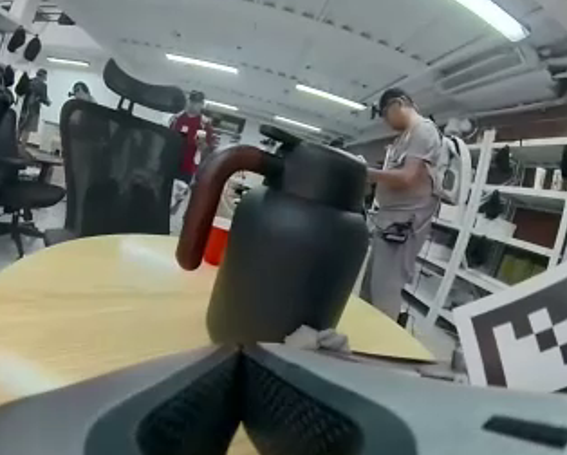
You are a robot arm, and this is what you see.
Q: The spot at pixel 103,204 or the spot at pixel 430,105: which one is nearer the camera?
A: spot at pixel 103,204
Q: The spot at pixel 73,293 or the spot at pixel 307,44: which one is nearer the camera?
A: spot at pixel 73,293
Q: The spot at pixel 170,136 or the spot at pixel 282,186: which one is nearer the camera?
A: spot at pixel 282,186
Q: Find the depth of the spot at pixel 125,161. (in millimetres) Just the number.
A: 878
Q: Roughly how far is the spot at pixel 73,293 from the spot at pixel 430,105 in the actual scene? (in millimetres) Just the number.
A: 4930
